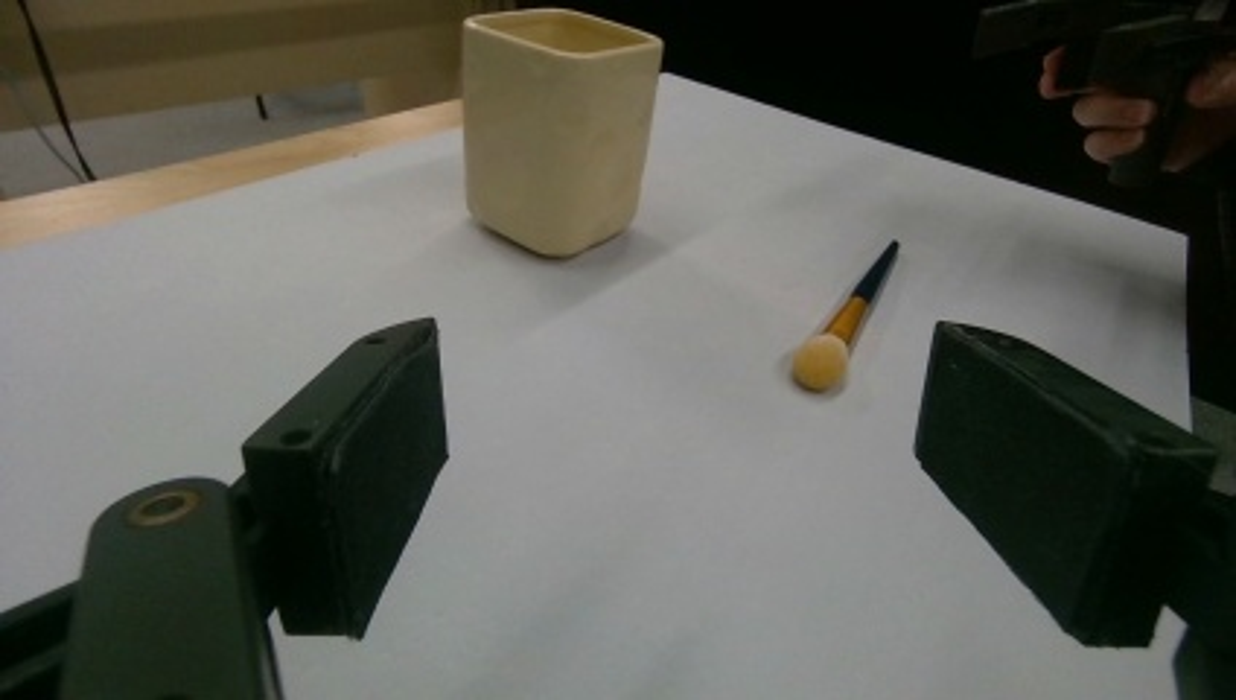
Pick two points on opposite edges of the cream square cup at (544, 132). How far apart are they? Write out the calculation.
Real size ≈ 9.8 cm
Opposite edges: (464, 128), (647, 139)
Apparent size = √((647 - 464)² + (139 - 128)²) = 183 px
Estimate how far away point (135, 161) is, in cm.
185.2
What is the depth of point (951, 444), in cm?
9.4
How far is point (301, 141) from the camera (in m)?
0.495
